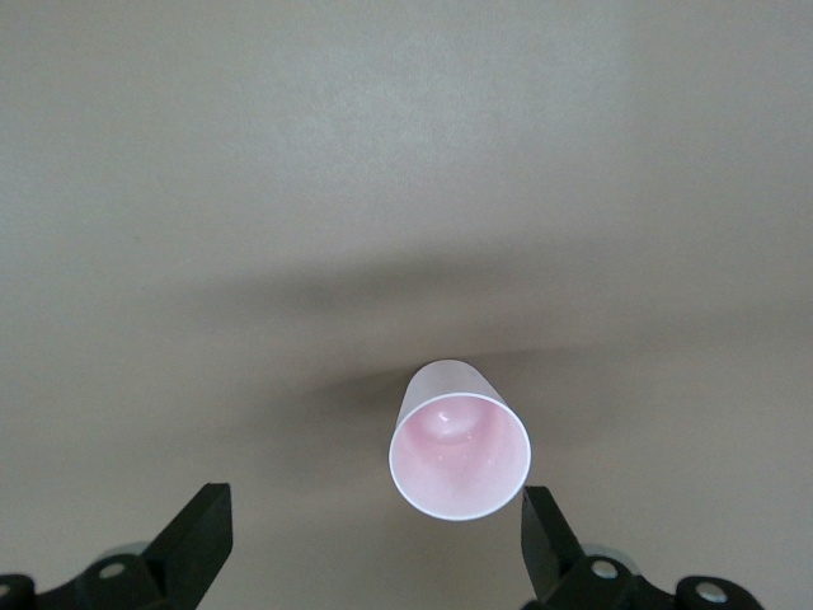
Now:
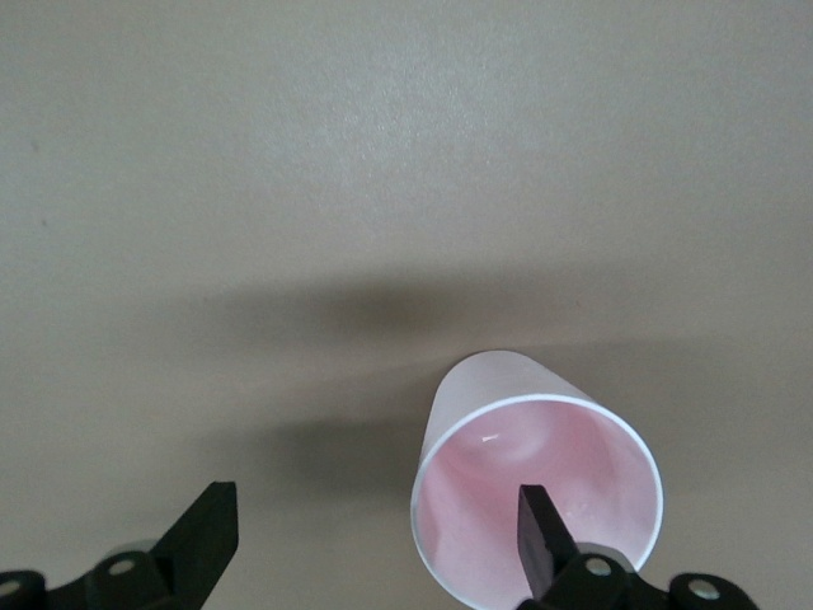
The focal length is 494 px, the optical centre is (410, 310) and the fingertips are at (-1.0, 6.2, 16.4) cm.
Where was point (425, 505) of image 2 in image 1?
[399, 458]
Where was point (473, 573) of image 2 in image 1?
[430, 497]
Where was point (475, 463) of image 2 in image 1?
[434, 434]
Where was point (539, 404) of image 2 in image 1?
[473, 399]
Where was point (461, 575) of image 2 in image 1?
[423, 497]
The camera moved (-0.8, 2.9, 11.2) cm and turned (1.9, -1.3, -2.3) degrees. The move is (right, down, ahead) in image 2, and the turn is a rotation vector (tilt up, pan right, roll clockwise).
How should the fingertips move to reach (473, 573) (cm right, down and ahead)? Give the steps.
Match in image 1: (430, 497)
Lens distortion: small
Corrected for the turn = (430, 497) rotated by (-1.9, 1.3, 2.3) degrees = (434, 517)
Shift in y = 517 - 573 = -56 px
Pixels from centre = 517 - 310 = 207 px
Depth = (focal length × move down - pixels from centre × move ahead) / shift = (494 × 2.9 - 207 × 11.2) / (-56) = (1432.6 - 2318.4) / (-56) = -885.8 / (-56) = 15.8 cm
Right of the camera = (x - centre x) × depth / focal length = (473 - 410) × 15.8 / 494 = 2.0 cm
Down from the camera = (y - centre y) × depth / focal length = (573 - 310) × 15.8 / 494 = 8.4 cm
From the fingertips = (right, down, depth) - fingertips = (2.0, 8.4, 15.8) - (-1.0, 6.2, 16.4) = (3.0, 2.2, -0.6) cm
Would the fingertips close on that exact spot? no
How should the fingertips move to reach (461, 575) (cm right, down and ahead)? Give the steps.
Match in image 1: (423, 497)
Lens distortion: small
Corrected for the turn = (423, 497) rotated by (-1.9, 1.3, 2.3) degrees = (427, 517)
Shift in y = 517 - 575 = -58 px
Pixels from centre = 517 - 310 = 207 px
Depth = (focal length × move down - pixels from centre × move ahead) / shift = (494 × 2.9 - 207 × 11.2) / (-58) = (1432.6 - 2318.4) / (-58) = -885.8 / (-58) = 15.3 cm
Right of the camera = (x - centre x) × depth / focal length = (461 - 410) × 15.3 / 494 = 1.6 cm
Down from the camera = (y - centre y) × depth / focal length = (575 - 310) × 15.3 / 494 = 8.2 cm
From the fingertips = (right, down, depth) - fingertips = (1.6, 8.2, 15.3) - (-1.0, 6.2, 16.4) = (2.6, 2.0, -1.1) cm
Would the fingertips close on that exact spot? no
